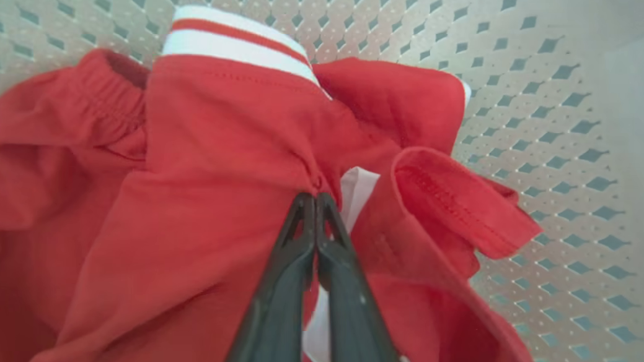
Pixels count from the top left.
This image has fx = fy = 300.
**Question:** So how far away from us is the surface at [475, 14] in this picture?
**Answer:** 13.6 cm

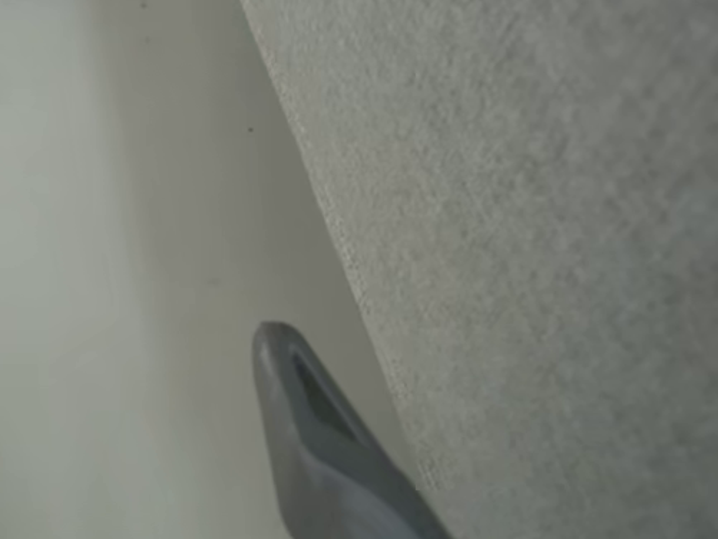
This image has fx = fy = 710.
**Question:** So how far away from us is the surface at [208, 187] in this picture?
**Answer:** 37.4 cm

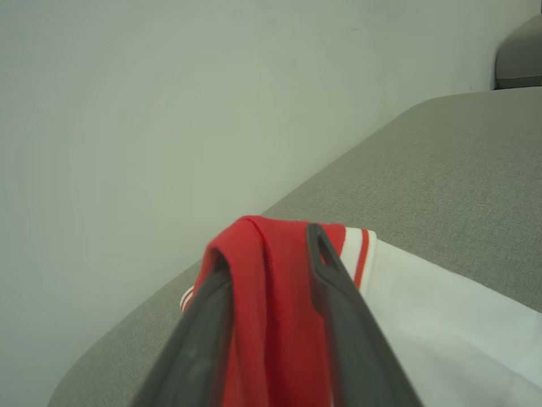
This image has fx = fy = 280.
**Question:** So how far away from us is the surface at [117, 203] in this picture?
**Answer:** 37.9 cm

